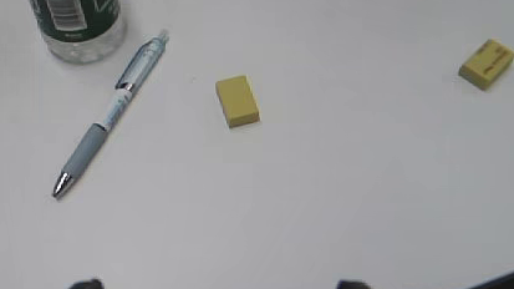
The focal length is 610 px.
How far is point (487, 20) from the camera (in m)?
0.444
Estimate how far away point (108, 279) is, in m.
0.355
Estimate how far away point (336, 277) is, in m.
0.351
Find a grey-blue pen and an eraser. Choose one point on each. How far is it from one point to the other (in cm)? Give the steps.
Grey-blue pen: pixel (151, 51), depth ~ 43.7 cm
Eraser: pixel (234, 92), depth ~ 40.8 cm
Offset across the image ~ 6.7 cm
Depth offset = 43.7 - 40.8 = 2.9 cm
Total distance = sqrt(offset across the image**2 + depth offset**2) = sqrt(6.7**2 + 2.9**2) = 7.3 cm
